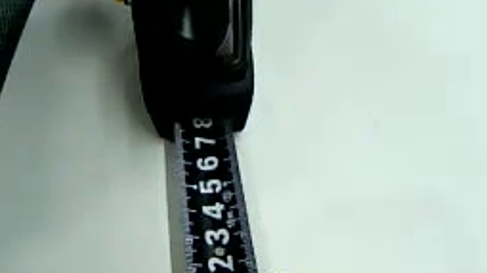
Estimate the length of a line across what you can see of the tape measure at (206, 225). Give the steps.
Real size ~ 2.2 cm
Opposite edges: (183, 229), (248, 220)
Apparent size = sqrt((248 - 183)**2 + (229 - 220)**2) = 66 px
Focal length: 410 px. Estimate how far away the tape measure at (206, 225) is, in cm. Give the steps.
Depth = focal length * real size / apparent size = 410 * 2.2 / 66 = 13.7 cm
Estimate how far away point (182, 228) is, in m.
0.143
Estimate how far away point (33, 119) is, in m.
0.178
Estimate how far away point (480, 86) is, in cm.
18.8
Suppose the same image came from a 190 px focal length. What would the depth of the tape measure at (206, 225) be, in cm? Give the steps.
Depth = focal length * real size / apparent size = 190 * 2.2 / 66 = 6.3 cm
